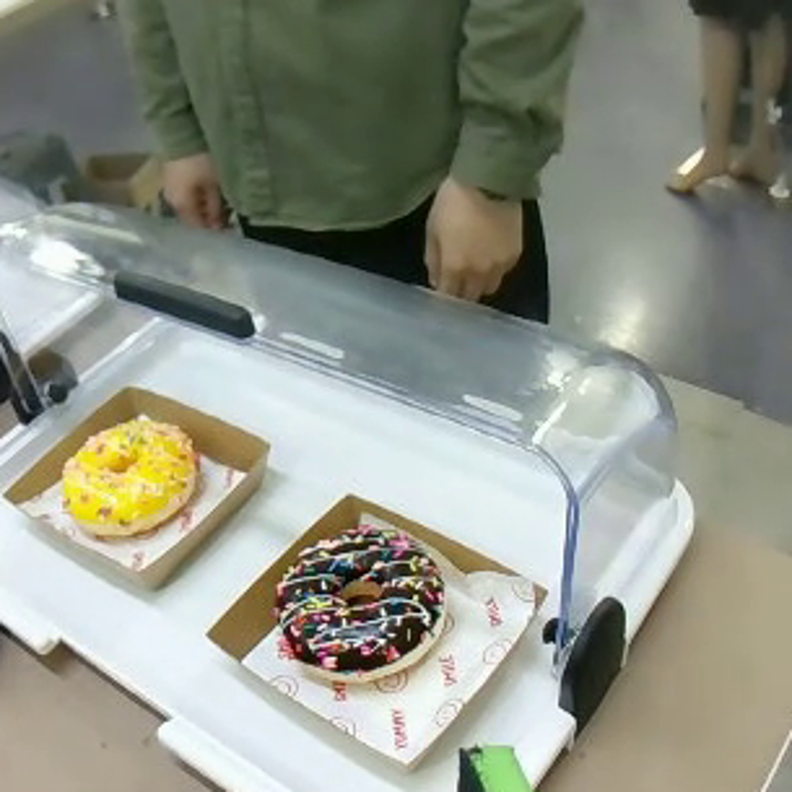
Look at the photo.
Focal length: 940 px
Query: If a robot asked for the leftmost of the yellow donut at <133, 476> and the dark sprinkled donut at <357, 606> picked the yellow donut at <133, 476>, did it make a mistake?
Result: no
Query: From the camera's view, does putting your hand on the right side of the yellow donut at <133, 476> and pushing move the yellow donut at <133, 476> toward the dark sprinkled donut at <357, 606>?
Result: no
